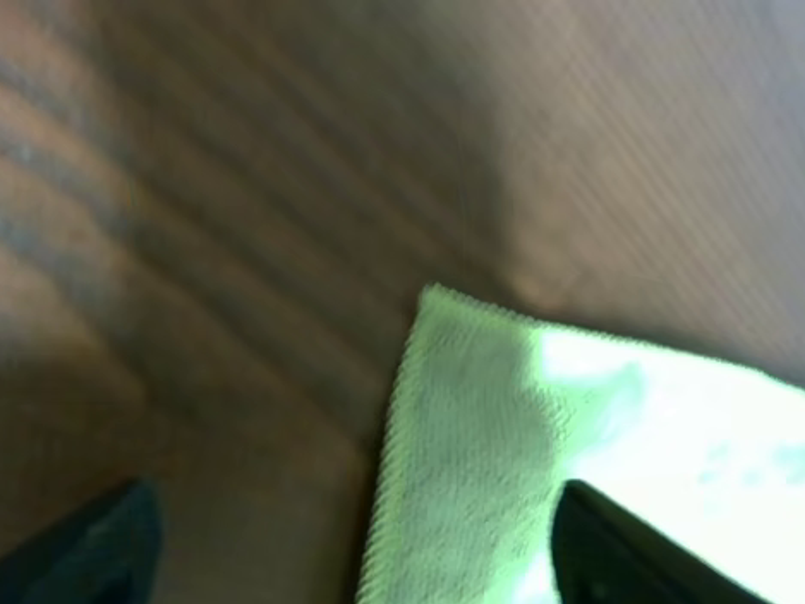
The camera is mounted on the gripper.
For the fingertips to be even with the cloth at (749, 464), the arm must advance 8.4 cm.
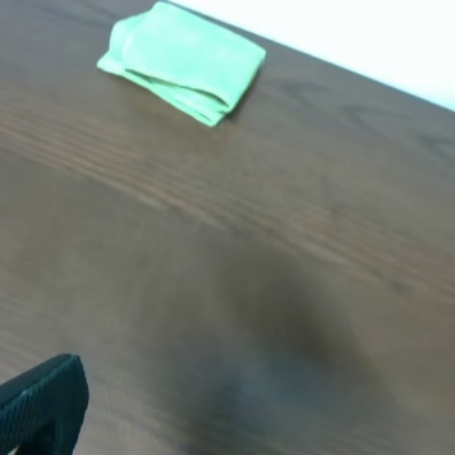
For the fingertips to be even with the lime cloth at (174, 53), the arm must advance 42.8 cm.
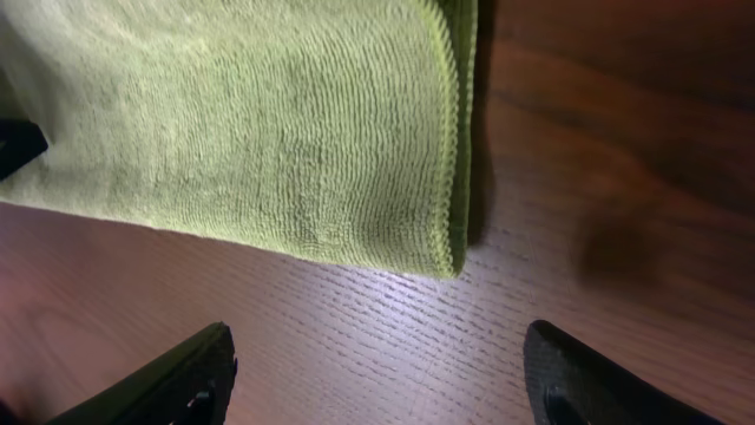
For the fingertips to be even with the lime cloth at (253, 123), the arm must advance 6.8 cm.
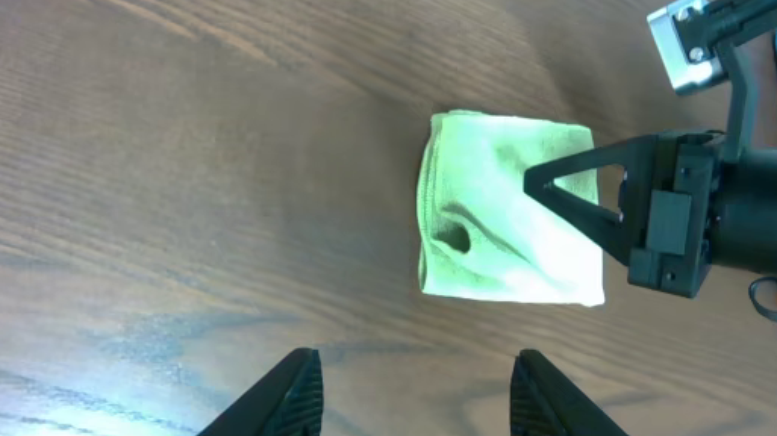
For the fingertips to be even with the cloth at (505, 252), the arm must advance 23.3 cm.
